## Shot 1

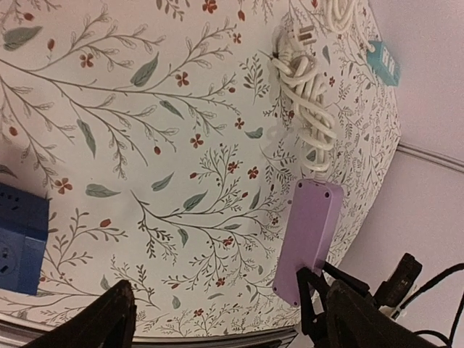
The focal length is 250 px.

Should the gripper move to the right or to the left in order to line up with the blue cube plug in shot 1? Left.
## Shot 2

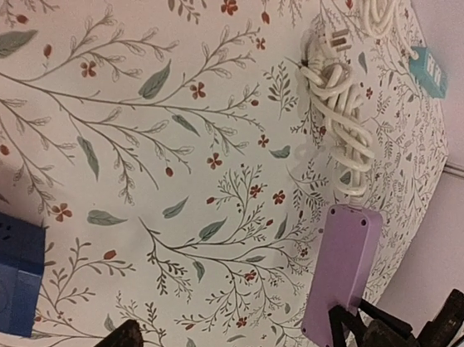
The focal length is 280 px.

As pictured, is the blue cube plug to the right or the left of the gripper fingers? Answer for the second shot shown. Left.
